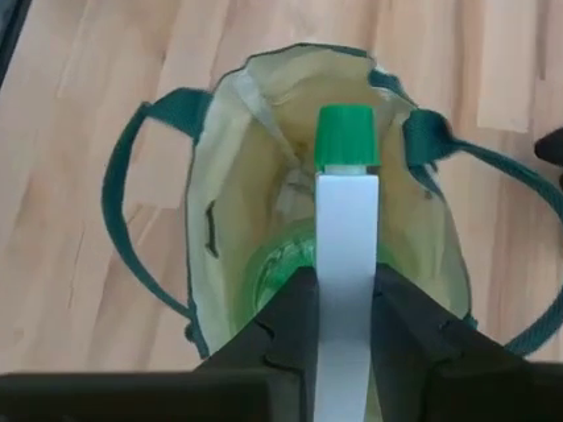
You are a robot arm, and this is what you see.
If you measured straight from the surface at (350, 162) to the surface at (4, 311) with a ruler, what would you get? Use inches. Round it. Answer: about 14in
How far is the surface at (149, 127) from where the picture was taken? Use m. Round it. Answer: about 0.37m
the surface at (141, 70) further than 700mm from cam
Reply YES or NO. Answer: NO
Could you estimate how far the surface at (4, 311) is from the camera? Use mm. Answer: about 349mm
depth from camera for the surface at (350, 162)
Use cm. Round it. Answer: about 9cm
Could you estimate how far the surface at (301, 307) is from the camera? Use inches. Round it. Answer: about 3in
